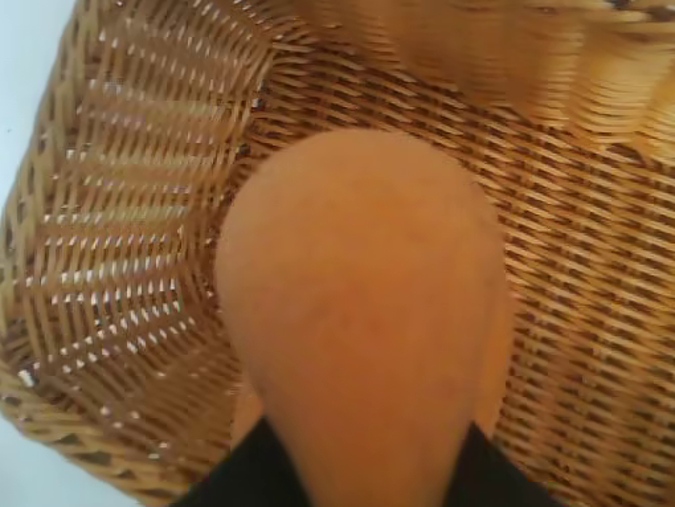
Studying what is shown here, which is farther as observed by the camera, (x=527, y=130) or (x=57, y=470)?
(x=57, y=470)

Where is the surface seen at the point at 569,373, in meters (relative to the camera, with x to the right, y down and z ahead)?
(0.083, 0.043, 0.244)

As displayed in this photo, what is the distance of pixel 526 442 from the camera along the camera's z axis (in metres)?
0.249

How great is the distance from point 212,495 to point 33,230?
17.8 centimetres

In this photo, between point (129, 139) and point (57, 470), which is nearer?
point (129, 139)

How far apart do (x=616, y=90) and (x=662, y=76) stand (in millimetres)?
18

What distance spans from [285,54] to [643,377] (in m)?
0.179

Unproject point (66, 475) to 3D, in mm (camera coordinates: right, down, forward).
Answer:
(-123, 101, 327)

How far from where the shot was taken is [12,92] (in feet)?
1.060

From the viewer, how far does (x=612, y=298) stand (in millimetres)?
239

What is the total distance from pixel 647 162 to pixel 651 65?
5.9cm

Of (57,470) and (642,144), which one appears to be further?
(57,470)

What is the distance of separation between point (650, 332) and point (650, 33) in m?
0.110

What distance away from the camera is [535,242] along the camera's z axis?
9.65 inches

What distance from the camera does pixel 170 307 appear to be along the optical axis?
0.279 metres

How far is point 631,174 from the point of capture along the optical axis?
0.235m

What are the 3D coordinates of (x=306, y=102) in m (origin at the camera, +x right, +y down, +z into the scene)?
(-0.012, -0.060, 0.271)

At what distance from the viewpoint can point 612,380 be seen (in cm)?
23.9

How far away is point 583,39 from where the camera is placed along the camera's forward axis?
0.182m

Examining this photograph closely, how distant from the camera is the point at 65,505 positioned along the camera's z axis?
33.1cm

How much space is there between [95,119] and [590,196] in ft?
0.565
